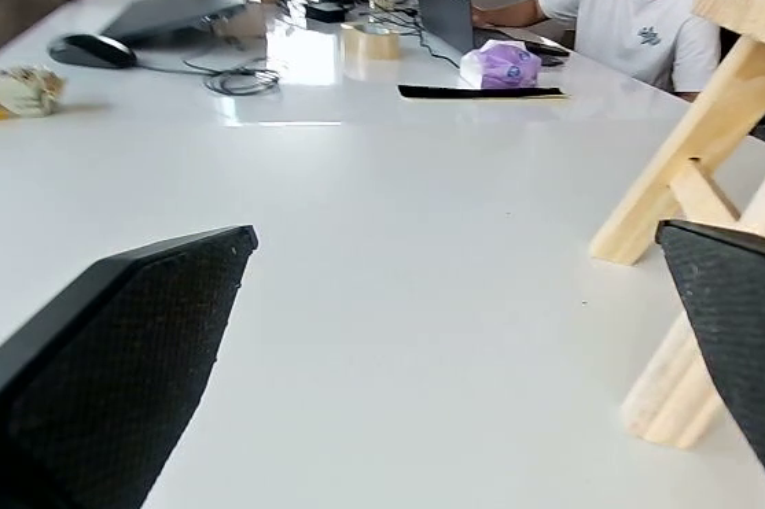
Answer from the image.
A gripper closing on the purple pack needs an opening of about 8.1 cm.
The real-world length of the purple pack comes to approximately 14.5 cm.
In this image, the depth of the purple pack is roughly 71.8 cm.
